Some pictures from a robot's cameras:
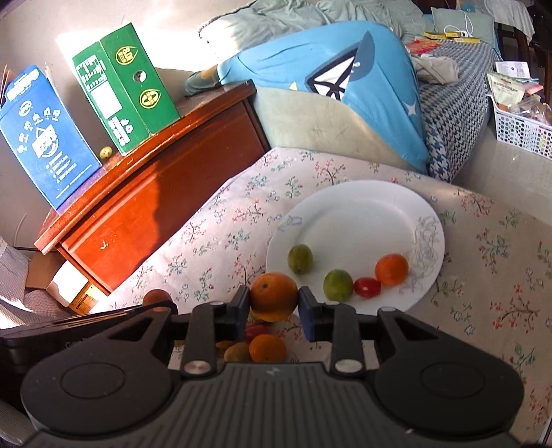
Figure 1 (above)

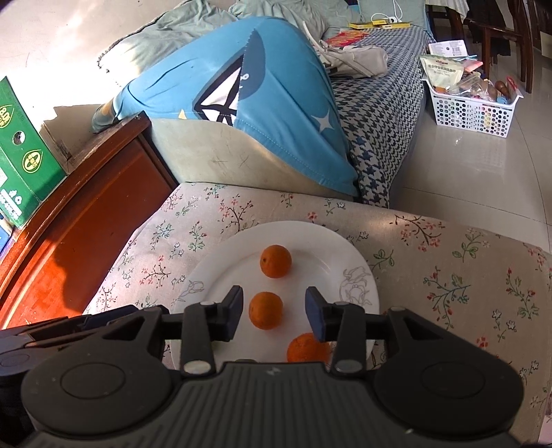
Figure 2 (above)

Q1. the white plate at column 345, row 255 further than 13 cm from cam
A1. Yes.

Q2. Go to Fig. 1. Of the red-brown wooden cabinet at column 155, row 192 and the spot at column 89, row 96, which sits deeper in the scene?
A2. The red-brown wooden cabinet at column 155, row 192.

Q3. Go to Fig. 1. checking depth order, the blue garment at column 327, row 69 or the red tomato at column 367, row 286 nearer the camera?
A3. The red tomato.

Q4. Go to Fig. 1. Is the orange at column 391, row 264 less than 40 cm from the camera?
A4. Yes.

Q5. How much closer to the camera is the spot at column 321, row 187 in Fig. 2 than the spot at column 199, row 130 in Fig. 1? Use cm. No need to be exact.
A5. 13 cm.

